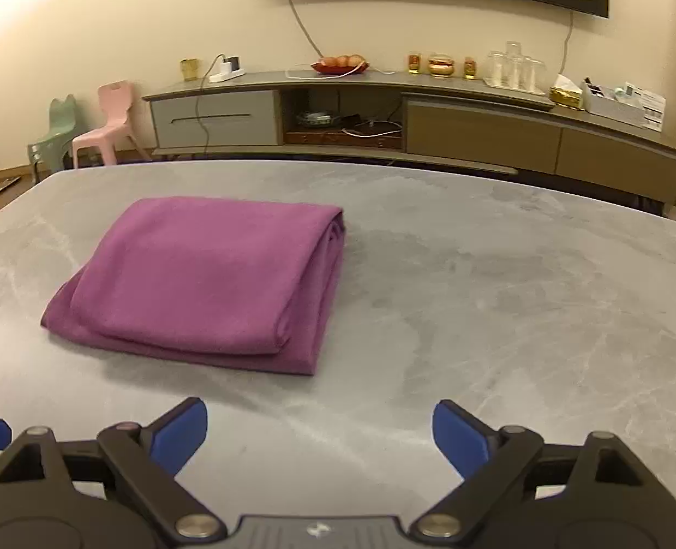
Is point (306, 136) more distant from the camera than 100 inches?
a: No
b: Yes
a: No
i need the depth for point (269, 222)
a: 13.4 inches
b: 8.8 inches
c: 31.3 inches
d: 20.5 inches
a: 13.4 inches
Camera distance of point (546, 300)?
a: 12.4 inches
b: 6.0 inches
a: 12.4 inches
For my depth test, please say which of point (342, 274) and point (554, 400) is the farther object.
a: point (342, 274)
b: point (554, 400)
a: point (342, 274)
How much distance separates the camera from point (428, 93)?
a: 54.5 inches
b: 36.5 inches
a: 54.5 inches
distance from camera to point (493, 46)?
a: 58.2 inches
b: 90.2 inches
a: 58.2 inches
